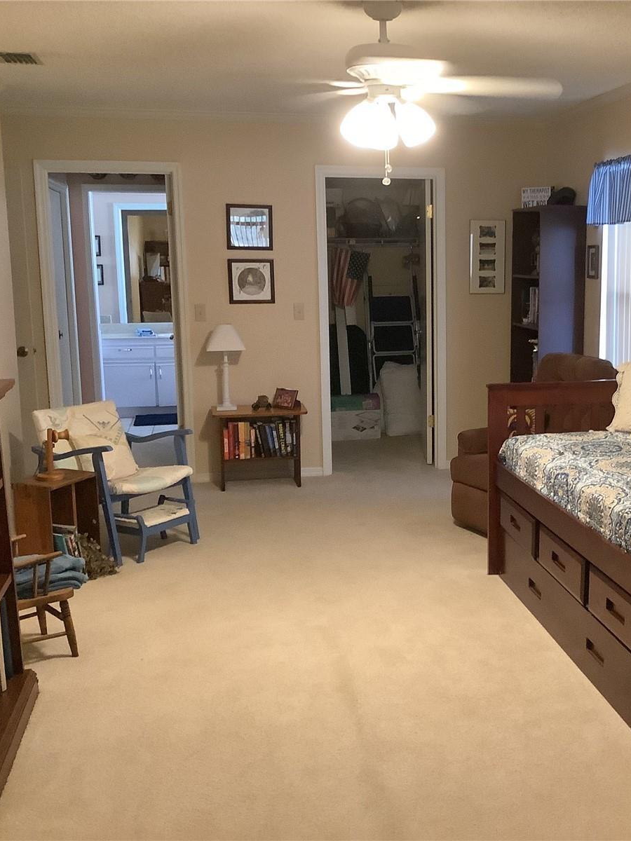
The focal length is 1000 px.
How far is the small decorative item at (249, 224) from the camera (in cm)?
661.9
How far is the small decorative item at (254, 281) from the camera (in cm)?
670.2
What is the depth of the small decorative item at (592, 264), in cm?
616.4
